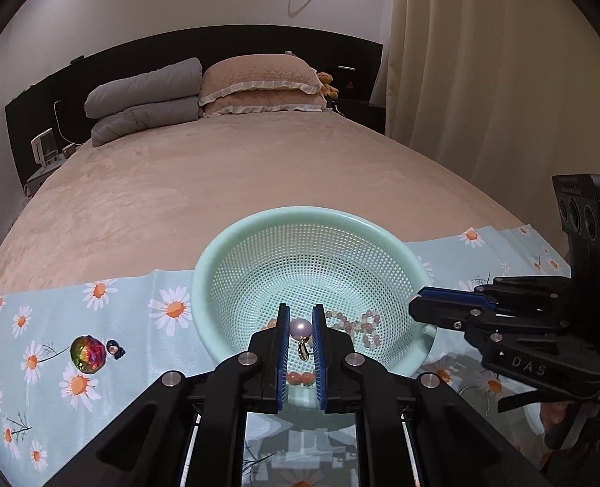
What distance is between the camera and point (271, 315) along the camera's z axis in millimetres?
251

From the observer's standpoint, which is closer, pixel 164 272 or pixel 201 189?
pixel 164 272

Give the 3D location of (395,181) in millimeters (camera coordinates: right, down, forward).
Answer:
(223, -146, 536)

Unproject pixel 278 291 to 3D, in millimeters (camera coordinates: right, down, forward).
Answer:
(-24, 55, 277)

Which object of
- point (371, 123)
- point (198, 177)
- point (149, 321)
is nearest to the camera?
point (149, 321)

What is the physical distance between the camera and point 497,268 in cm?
31.8

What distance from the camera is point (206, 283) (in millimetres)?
185

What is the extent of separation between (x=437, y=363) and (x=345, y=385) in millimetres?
214

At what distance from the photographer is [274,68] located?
1067 millimetres

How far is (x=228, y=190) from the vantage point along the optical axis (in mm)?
450

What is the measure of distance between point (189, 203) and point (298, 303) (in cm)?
27.8

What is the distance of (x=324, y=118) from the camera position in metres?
1.054

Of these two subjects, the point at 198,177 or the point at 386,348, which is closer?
the point at 386,348

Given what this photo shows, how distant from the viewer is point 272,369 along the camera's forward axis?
7.7cm

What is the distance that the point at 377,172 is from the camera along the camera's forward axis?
1.850 feet

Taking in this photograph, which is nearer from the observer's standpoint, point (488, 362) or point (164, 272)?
point (488, 362)

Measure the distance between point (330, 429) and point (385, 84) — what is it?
1.977 metres

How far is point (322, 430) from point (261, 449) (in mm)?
54

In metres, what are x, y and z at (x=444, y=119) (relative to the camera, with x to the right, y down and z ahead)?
(0.826, -0.715, 1.107)

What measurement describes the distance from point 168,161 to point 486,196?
934mm

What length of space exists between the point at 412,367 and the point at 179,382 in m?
0.146

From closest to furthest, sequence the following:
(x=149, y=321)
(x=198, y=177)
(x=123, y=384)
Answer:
(x=123, y=384) → (x=149, y=321) → (x=198, y=177)

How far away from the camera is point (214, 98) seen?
1.062 meters
